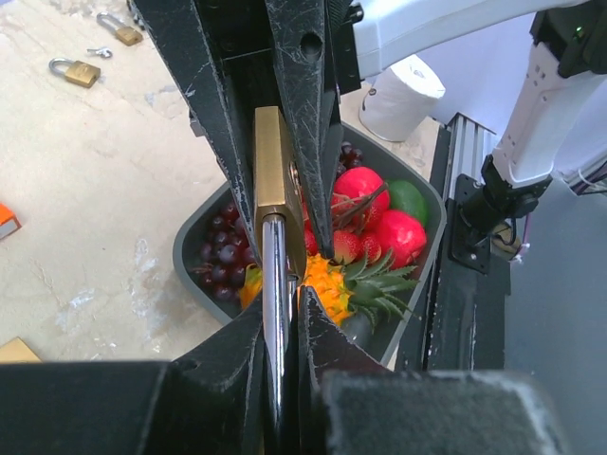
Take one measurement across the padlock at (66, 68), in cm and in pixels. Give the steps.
Real size ~ 6.8 cm
Endpoints: (50, 63), (96, 79)
Size in the image = sqrt((96 - 50)**2 + (79 - 63)**2) = 49 px
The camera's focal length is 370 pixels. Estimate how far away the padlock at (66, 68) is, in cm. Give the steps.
Distance = focal length * real size / size in the image = 370 * 6.8 / 49 = 51.3 cm
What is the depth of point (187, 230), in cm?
37.4
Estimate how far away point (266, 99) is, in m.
0.171
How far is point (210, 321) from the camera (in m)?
0.398
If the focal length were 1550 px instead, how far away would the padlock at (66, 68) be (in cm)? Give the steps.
Distance = focal length * real size / size in the image = 1550 * 6.8 / 49 = 215.1 cm
